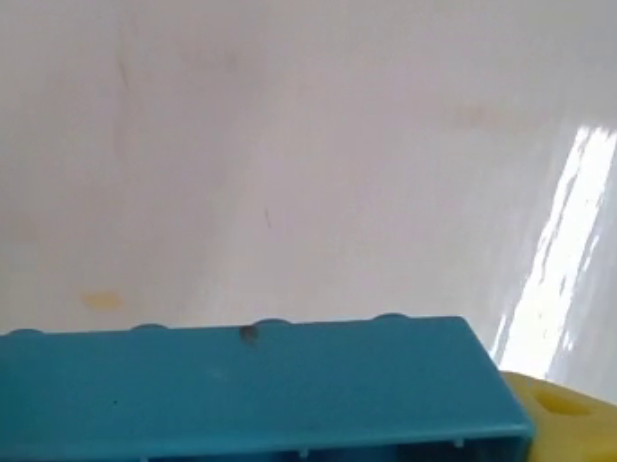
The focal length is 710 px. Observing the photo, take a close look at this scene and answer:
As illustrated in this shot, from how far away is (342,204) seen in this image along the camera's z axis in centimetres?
22.1

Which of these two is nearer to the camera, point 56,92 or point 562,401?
point 562,401

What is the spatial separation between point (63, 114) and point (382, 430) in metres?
0.172

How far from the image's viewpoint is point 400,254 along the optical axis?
22.2cm

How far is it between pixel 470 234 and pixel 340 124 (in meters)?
0.051

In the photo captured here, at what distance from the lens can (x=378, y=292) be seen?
222 millimetres

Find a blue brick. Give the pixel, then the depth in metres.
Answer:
(220, 401), 0.075 metres

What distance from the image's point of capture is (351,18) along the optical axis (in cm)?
22.0

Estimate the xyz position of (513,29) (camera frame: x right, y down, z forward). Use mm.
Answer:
(63, -63, 225)

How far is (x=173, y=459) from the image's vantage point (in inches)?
3.03

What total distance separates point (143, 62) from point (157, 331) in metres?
0.151

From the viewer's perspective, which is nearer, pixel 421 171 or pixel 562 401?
pixel 562 401

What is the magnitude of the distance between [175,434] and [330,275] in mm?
151

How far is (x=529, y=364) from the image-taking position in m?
0.226

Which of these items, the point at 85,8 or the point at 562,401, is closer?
the point at 562,401

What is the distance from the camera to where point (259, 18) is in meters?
0.218

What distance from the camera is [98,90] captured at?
21.4 cm

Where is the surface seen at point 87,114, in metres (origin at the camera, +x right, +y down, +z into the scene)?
(-0.070, -0.037, 0.214)
